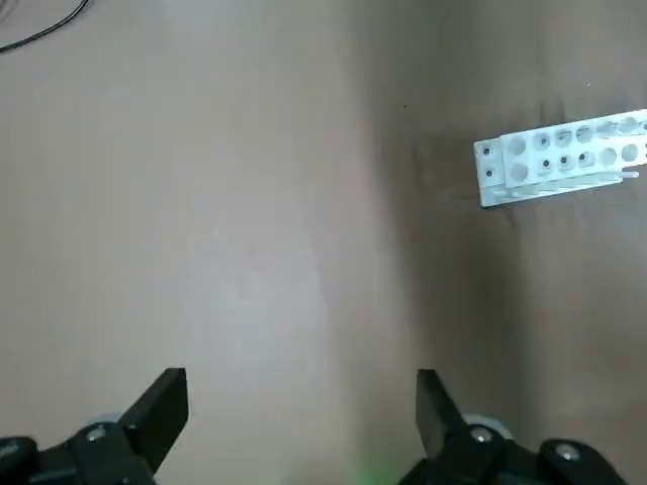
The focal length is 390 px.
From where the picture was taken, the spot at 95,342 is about 0.64m away.
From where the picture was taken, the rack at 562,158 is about 0.51m away.
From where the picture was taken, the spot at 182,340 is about 0.64m away.
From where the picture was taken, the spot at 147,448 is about 0.11m away.
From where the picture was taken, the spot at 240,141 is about 0.59m away.
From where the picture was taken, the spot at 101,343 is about 0.64m away.
